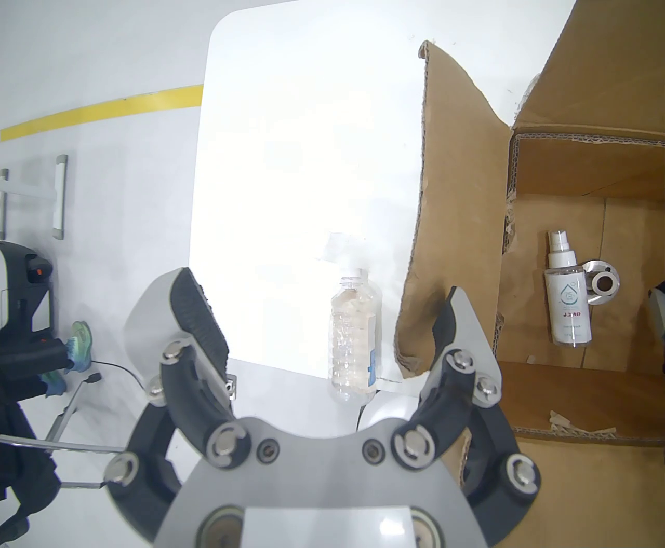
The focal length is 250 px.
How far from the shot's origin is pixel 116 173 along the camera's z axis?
3.996 feet

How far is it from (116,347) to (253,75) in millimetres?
1494

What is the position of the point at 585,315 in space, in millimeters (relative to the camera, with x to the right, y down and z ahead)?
(308, 45, 272)

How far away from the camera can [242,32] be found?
390mm

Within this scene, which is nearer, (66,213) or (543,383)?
(543,383)

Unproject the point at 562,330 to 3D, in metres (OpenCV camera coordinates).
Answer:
(0.289, 0.065, 0.283)

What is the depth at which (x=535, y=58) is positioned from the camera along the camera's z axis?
29.3 cm

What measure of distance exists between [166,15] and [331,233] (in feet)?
5.467

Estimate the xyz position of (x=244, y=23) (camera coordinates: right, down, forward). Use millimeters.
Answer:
(-133, -428, 388)

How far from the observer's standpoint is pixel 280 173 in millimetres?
388

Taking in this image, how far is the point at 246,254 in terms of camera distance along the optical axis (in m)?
0.408

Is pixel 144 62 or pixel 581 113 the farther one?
pixel 144 62

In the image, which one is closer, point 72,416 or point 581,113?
point 581,113

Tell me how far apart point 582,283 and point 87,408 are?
2.142 metres

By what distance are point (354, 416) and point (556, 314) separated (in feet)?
2.864

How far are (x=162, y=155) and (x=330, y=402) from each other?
4.458 ft

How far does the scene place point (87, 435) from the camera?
1363mm

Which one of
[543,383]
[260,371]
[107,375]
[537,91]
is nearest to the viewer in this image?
[537,91]

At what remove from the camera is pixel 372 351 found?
1.103 feet

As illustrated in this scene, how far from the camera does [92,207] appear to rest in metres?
1.264

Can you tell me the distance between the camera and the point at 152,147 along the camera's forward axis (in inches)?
45.62

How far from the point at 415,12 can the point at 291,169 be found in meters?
0.286

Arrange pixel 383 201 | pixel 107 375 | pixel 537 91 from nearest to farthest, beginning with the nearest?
pixel 537 91
pixel 383 201
pixel 107 375
